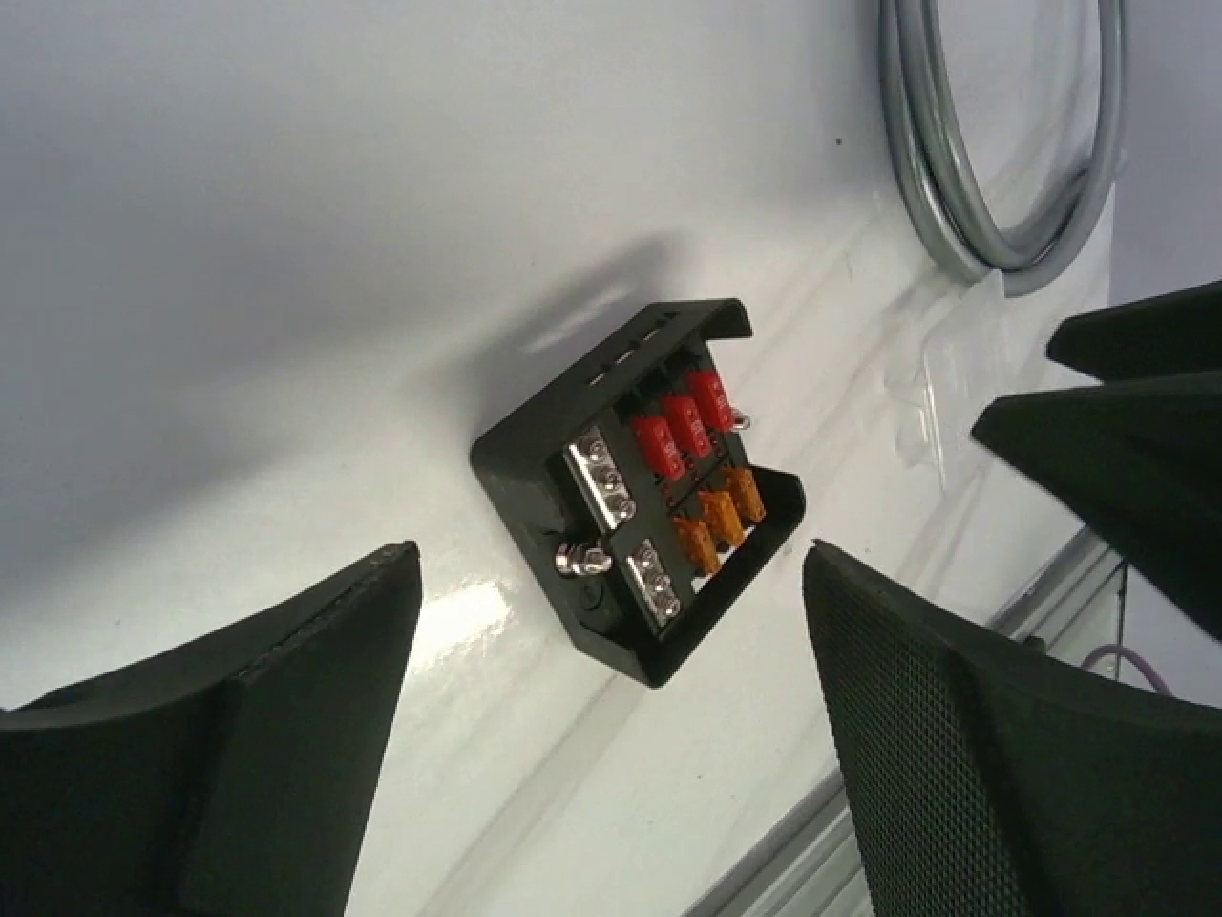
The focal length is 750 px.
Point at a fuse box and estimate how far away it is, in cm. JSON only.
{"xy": [642, 516], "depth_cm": 21.3}
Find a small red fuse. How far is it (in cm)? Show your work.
Location: (680, 409)
Edges: (675, 395), (699, 458)
Apparent size = sqrt((699 - 675)^2 + (458 - 395)^2) = 67 px
Actual size: about 2.0 cm
Depth = focal length * actual size / apparent size = 750 * 2.0 / 67 = 22.4 cm
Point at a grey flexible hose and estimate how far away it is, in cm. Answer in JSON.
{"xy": [930, 163], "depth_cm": 31.7}
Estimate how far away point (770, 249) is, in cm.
27.7
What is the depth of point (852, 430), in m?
0.33
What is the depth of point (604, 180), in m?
0.22
